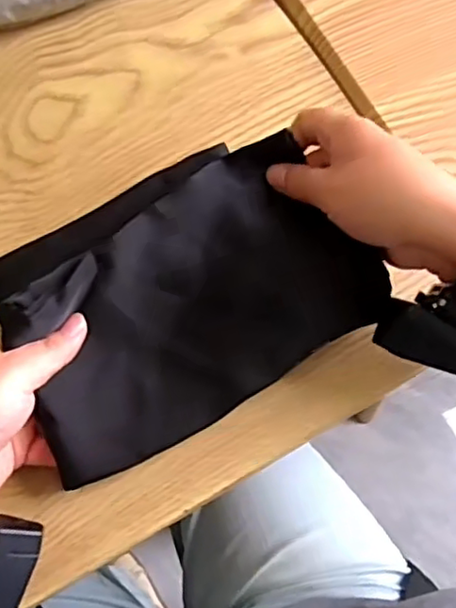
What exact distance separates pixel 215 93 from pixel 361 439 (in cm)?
80.0

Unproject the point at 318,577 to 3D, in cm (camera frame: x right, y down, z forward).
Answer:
(7.4, 22.5, 51.9)

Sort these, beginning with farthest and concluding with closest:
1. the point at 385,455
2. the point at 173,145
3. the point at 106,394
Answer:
the point at 385,455, the point at 173,145, the point at 106,394

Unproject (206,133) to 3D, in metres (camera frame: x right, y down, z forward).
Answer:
(-0.016, -0.120, 0.455)

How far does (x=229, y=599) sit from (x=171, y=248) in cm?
34.0

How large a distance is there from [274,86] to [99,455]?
11.46 inches

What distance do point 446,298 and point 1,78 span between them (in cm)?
34.4

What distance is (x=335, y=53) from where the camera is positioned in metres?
0.478

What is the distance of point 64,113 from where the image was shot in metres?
0.454

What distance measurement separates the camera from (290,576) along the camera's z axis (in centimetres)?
52.1

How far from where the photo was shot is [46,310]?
1.045 feet

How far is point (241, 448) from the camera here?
0.384m

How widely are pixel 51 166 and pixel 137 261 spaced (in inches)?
5.26

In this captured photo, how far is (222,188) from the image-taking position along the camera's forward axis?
377 millimetres

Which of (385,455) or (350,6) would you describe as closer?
(350,6)

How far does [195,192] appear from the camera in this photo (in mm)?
374

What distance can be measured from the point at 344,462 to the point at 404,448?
123 mm

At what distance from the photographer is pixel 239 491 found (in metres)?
0.568

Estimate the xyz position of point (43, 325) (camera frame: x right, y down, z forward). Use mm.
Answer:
(-95, 11, 319)

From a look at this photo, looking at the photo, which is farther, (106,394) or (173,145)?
(173,145)

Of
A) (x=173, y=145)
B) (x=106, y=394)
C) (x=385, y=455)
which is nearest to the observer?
(x=106, y=394)

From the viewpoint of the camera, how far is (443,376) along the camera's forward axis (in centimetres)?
120.4

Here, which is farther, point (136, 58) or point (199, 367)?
point (136, 58)
